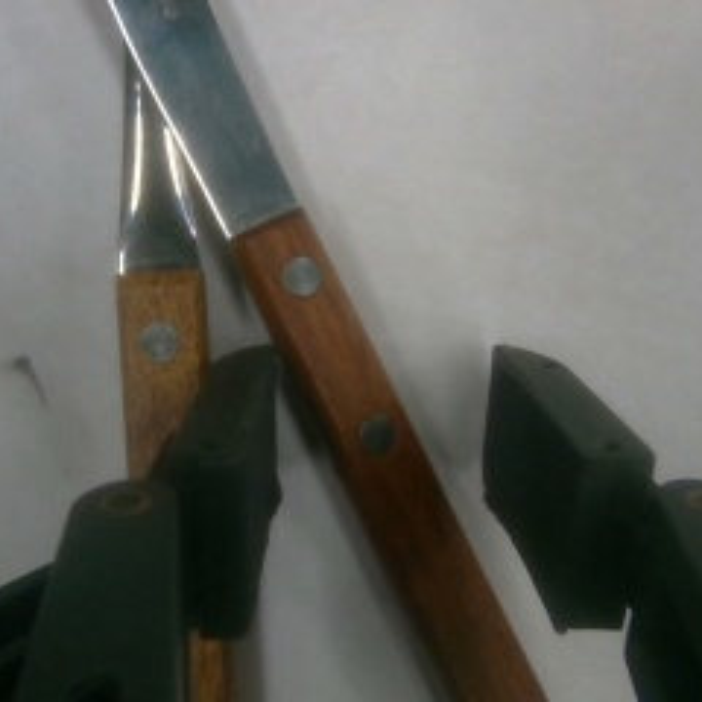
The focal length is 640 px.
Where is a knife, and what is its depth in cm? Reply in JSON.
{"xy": [171, 30], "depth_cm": 9.6}
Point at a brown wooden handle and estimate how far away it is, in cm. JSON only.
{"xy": [308, 314], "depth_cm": 9.8}
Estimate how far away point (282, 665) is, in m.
0.117
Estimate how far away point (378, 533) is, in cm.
10.2
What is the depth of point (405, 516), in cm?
10.2
